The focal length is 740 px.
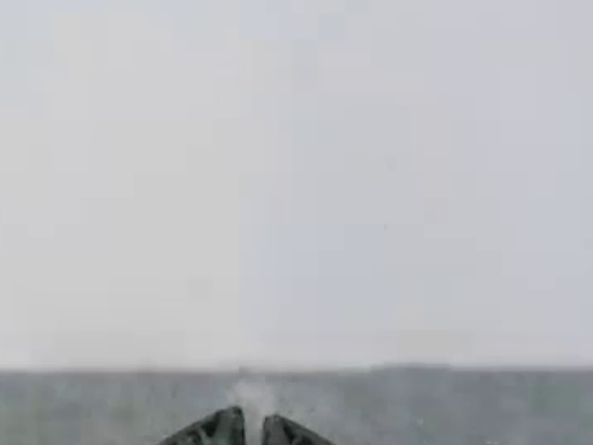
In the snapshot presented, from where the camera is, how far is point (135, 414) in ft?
1.371

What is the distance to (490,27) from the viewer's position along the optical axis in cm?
39.1

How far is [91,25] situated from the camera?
41.2 centimetres

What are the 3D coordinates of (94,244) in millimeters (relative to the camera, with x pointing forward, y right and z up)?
(467, -126, -14)

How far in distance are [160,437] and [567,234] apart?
26.1 cm

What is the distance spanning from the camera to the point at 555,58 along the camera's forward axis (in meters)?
0.395

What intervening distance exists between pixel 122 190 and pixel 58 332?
107 millimetres

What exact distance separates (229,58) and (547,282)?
23.0 cm

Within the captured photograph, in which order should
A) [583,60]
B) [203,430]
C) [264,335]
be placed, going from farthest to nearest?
1. [264,335]
2. [583,60]
3. [203,430]

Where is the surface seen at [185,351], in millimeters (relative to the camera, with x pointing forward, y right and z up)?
(470, -71, -83)

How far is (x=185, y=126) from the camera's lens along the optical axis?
0.432 meters

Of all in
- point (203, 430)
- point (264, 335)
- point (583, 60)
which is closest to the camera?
point (203, 430)

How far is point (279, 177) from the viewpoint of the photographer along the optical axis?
17.33 inches

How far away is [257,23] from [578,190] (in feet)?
0.663

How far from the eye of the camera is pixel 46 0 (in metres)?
0.409

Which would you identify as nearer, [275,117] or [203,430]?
[203,430]

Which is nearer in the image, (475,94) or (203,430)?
(203,430)

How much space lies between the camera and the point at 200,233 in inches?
18.08

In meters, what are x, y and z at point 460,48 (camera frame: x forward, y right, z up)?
(0.398, 0.086, 0.091)

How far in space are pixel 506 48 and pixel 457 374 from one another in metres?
0.187

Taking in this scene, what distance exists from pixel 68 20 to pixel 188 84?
71 millimetres

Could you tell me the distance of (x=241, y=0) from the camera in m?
0.399

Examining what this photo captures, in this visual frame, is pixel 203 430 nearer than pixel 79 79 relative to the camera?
Yes
